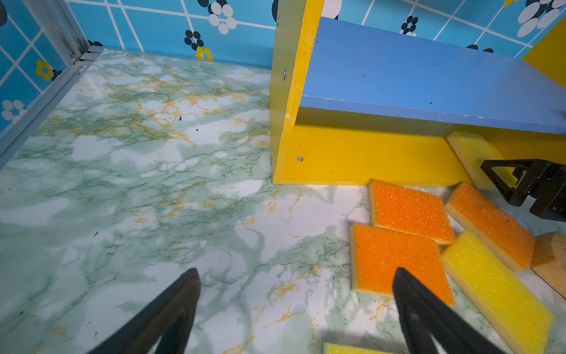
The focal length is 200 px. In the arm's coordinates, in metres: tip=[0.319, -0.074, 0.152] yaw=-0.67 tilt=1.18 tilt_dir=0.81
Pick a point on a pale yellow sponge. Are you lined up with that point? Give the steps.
Pale yellow sponge: pixel (519, 317)
Where the gripper would land if lowered straight down: (263, 313)
Gap right in the image ≈ 0.297 m
Gap up in the image ≈ -0.002 m
Image right, in the arm's axes = (cos(yaw), sin(yaw)) = (cos(-0.67), sin(-0.67)) = (0.784, -0.621)
Image up, in the arm's axes = (-sin(yaw), cos(yaw)) = (0.621, 0.784)
Move = gap right × image right + gap up × image up = 0.297 × (0.784, -0.621) + (-0.002) × (0.621, 0.784) = (0.232, -0.186) m
New position = tip + move = (0.319, -0.074) + (0.232, -0.186) = (0.551, -0.260) m
Distance to move = √(0.232² + (-0.186)²) = 0.297 m
Lined up (within 0.02 m)? 0.297 ≥ 0.02, so no
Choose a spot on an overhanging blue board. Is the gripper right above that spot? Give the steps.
Overhanging blue board: pixel (376, 71)
Where the gripper would land if lowered straight down: (263, 313)
Gap right in the image ≈ 0.102 m
Gap up in the image ≈ 0.215 m
Image right, in the arm's axes = (cos(yaw), sin(yaw)) = (cos(-0.67), sin(-0.67)) = (0.784, -0.621)
Image up, in the arm's axes = (-sin(yaw), cos(yaw)) = (0.621, 0.784)
Move = gap right × image right + gap up × image up = 0.102 × (0.784, -0.621) + 0.215 × (0.621, 0.784) = (0.213, 0.105) m
New position = tip + move = (0.319, -0.074) + (0.213, 0.105) = (0.532, 0.031) m
Distance to move = √(0.213² + 0.105²) = 0.237 m
Lined up (within 0.02 m)? 0.237 ≥ 0.02, so no
